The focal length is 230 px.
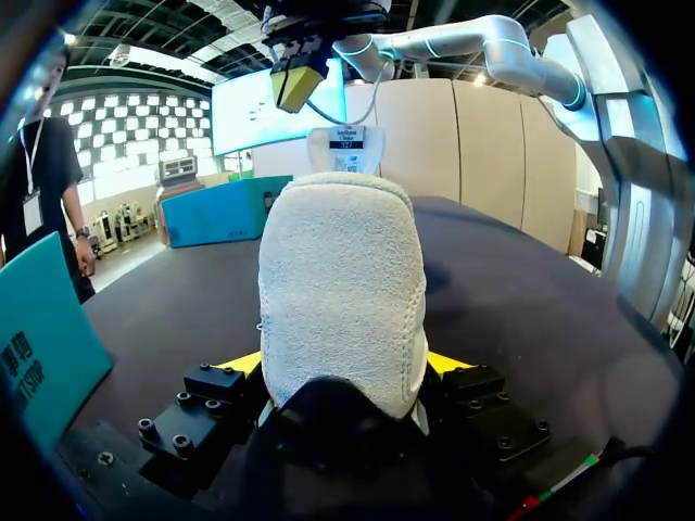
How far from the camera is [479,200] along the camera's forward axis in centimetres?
201.9

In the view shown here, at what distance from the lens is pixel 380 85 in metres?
1.77

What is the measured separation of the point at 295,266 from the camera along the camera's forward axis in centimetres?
8.1

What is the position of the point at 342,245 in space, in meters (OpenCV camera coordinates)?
(-0.001, -0.007, 0.080)

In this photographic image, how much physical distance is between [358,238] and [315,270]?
0.02 meters

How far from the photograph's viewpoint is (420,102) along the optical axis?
1.75 meters

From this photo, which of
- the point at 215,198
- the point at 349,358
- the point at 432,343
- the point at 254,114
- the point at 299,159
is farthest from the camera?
the point at 299,159

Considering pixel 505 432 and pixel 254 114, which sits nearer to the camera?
pixel 505 432

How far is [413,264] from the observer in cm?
8.1

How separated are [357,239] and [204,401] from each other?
0.276 feet

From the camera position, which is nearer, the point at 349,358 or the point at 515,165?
the point at 349,358

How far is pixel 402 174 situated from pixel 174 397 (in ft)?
7.72

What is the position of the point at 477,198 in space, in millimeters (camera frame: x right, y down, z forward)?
(1350, -695, 2014)

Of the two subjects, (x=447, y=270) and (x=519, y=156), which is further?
(x=519, y=156)

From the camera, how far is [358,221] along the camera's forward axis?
8.0 centimetres

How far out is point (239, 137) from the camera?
1379mm

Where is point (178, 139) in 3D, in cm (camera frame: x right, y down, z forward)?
(-474.7, -358.8, 448.3)

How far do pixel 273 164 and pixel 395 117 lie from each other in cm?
151.0

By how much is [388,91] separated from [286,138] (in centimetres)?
124.8

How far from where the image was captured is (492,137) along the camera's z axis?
5.551 feet

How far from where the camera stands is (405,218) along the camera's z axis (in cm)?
8.2

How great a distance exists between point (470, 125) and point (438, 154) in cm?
49.7

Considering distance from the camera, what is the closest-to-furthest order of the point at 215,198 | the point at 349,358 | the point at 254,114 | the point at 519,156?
the point at 349,358, the point at 215,198, the point at 254,114, the point at 519,156
